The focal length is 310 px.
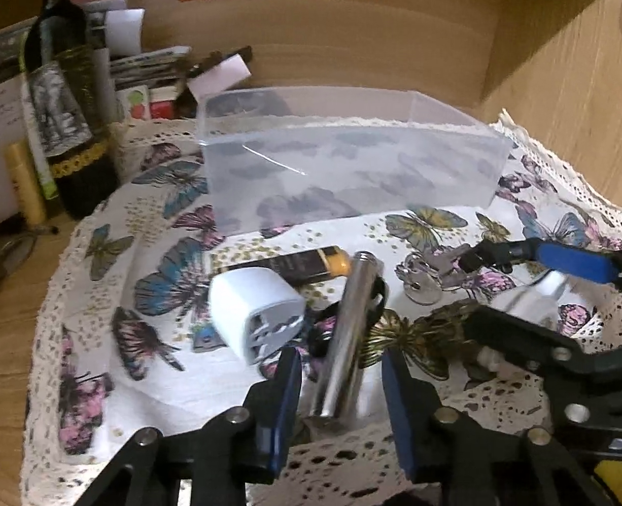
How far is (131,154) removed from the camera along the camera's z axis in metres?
0.293

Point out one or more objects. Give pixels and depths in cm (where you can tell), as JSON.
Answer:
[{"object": "silver metal tube", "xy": [348, 336], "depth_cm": 14.1}, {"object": "butterfly cloth", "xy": [104, 336], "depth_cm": 13.4}, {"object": "clear plastic bin", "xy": [343, 173]}, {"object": "white travel adapter", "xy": [256, 315], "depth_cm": 12.4}]

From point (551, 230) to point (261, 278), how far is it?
290 mm

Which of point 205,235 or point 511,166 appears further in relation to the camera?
point 511,166

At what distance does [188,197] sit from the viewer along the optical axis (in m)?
0.249

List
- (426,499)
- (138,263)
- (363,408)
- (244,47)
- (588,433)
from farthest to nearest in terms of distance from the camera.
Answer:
(244,47)
(138,263)
(363,408)
(426,499)
(588,433)

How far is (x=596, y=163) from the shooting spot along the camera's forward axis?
28.0 cm

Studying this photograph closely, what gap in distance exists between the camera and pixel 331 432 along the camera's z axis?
11.3cm

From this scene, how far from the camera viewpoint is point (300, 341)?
0.498 feet

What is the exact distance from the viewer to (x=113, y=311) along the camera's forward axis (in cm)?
15.0

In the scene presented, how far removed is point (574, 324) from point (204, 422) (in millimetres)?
237

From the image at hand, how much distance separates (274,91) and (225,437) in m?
0.313

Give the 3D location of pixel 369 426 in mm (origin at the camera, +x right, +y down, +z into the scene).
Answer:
(23, 73, 115)

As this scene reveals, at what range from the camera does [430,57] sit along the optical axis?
42.0cm

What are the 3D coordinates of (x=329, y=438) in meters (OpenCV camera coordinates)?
(0.006, 0.076, 0.111)

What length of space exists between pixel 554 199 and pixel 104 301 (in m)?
0.441

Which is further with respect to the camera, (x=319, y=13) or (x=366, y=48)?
(x=366, y=48)

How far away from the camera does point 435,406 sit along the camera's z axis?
0.241 ft
